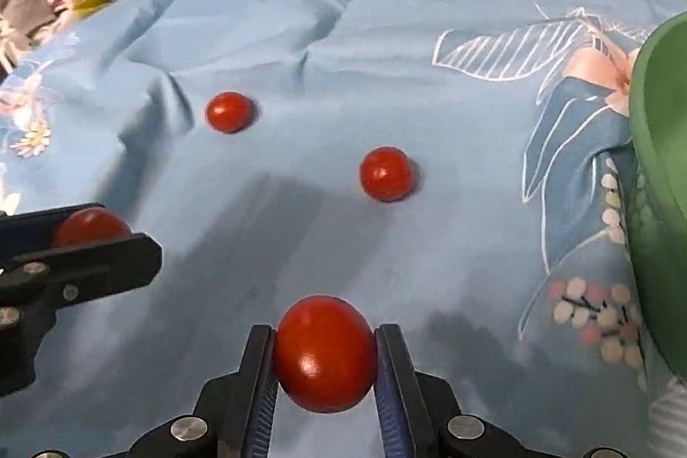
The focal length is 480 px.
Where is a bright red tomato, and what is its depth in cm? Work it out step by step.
Pixel: (325, 343)
Endpoints: (274, 354), (375, 354)
Size in the image = 375 - 274 = 101 px
Real size: about 2.4 cm
Depth = focal length * real size / size in the image = 480 * 2.4 / 101 = 11.4 cm
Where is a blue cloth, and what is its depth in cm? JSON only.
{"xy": [424, 8], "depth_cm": 33.1}
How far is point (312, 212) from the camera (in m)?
0.25
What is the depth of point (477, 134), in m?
0.24
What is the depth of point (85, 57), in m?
0.42
